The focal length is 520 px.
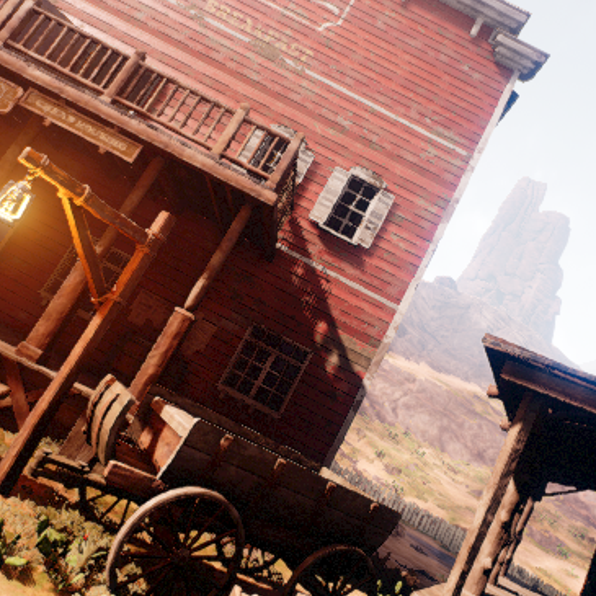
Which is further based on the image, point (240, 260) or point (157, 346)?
point (240, 260)

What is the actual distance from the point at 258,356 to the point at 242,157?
11220 millimetres

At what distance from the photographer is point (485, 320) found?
75.2 metres

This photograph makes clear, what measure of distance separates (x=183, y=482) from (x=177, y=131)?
18.5ft

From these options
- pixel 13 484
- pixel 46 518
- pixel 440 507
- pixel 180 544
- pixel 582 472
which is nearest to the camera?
pixel 46 518

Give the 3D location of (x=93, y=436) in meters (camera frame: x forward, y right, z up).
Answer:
(4.73, -1.79, -1.23)

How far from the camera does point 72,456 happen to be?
7.51 metres

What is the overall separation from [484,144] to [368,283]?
4.35 meters

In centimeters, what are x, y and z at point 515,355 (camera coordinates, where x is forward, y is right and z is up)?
(564, 241, -63)

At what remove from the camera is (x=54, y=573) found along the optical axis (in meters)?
4.23

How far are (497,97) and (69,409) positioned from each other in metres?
11.2

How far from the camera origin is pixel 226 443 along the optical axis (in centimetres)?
467

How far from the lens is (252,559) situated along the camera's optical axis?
6.98 meters

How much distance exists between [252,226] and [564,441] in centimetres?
678

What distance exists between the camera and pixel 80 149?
36.7ft

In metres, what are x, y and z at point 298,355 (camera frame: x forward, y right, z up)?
(10.94, 0.03, -1.20)

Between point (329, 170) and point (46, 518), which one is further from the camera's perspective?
point (329, 170)

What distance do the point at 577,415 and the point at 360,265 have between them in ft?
19.7

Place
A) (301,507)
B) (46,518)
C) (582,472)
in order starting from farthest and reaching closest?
(582,472) → (301,507) → (46,518)

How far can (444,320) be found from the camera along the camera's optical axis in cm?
7265

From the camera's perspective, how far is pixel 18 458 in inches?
216

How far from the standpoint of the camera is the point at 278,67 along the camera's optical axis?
39.6ft

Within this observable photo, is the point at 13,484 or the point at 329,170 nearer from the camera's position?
the point at 13,484
